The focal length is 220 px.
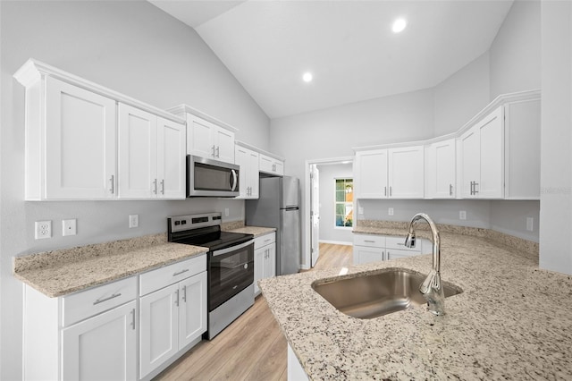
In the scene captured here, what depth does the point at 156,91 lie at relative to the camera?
2.35 meters

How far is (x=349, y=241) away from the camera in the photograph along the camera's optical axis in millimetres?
6238

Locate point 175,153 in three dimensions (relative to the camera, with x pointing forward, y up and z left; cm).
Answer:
(212, 36, 108)

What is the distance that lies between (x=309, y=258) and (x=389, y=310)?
3.09 m

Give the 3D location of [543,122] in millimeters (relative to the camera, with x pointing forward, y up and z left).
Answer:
(1165, 368, -1389)

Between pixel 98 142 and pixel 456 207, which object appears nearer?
pixel 98 142

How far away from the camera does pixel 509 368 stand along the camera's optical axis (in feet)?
1.82

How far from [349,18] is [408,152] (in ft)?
6.39

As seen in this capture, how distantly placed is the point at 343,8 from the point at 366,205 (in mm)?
2790

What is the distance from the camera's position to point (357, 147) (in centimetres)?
363

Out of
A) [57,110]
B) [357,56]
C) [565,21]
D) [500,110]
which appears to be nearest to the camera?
[565,21]

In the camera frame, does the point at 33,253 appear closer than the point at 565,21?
No

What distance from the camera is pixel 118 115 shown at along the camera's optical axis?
168 cm

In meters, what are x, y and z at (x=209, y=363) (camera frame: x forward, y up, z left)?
(1.85, -1.48, 0.65)

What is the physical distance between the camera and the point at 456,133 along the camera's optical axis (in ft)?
8.86

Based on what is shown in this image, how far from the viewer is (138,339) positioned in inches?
60.8

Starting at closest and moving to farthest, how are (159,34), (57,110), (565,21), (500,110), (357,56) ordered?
1. (565,21)
2. (57,110)
3. (500,110)
4. (159,34)
5. (357,56)

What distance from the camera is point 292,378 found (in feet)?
2.86

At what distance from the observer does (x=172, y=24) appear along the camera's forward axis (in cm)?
255

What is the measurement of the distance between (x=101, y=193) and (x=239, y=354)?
1.78 m

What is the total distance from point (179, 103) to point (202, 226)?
1.52 metres

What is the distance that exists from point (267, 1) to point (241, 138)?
73.9 inches
